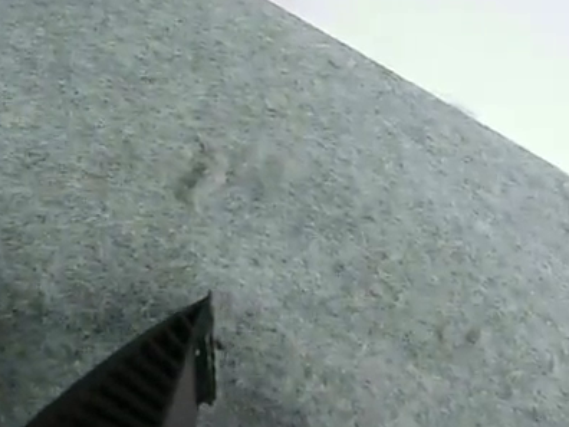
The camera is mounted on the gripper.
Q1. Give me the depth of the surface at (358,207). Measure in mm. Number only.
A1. 327

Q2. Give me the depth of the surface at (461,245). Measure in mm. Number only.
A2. 344

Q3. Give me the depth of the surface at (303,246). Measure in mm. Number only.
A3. 288

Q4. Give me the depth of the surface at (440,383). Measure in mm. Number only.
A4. 267

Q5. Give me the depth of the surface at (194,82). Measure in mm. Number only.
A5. 340

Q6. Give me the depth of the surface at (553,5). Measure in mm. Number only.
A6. 403

